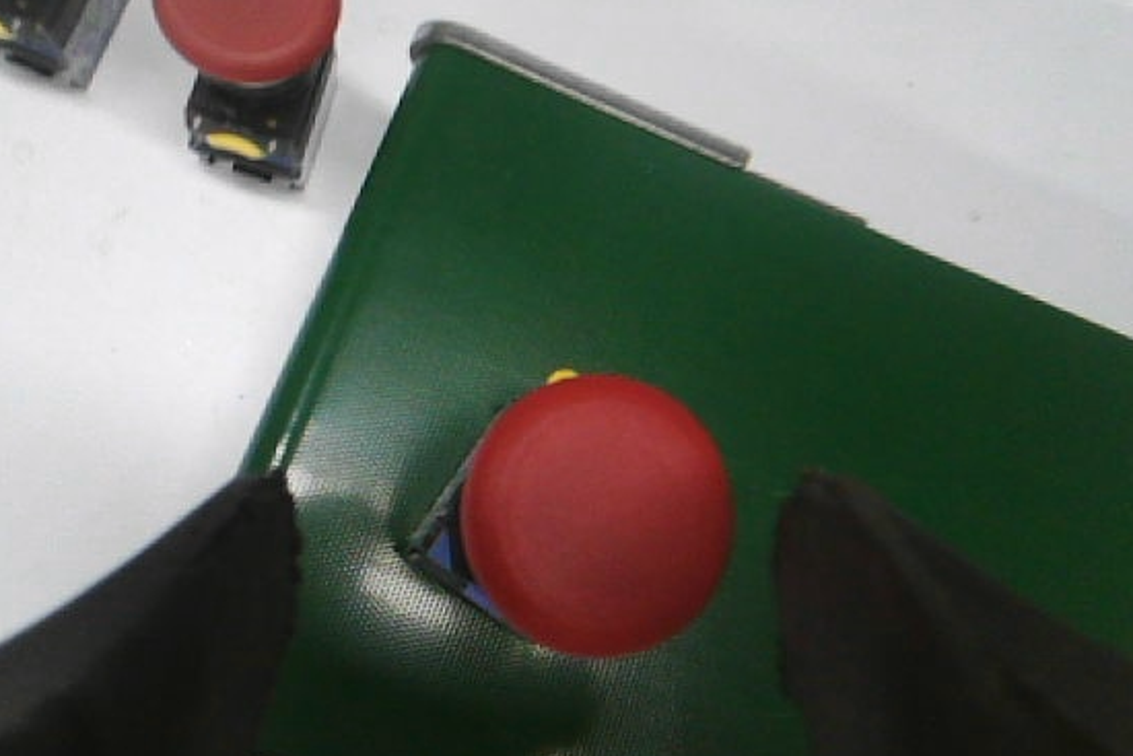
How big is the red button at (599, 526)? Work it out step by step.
Actual size ~ 3.4 cm
Edges: (566, 382), (628, 651)
Apparent size = sqrt((628 - 566)**2 + (651 - 382)**2) = 276 px
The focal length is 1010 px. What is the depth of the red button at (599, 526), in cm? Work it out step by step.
Depth = focal length * actual size / apparent size = 1010 * 3.4 / 276 = 12.4 cm
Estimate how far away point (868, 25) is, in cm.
32.9
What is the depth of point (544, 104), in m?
0.226
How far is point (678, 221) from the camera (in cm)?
22.7
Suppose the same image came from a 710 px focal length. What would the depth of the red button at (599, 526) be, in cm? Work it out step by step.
Depth = focal length * actual size / apparent size = 710 * 3.4 / 276 = 8.7 cm
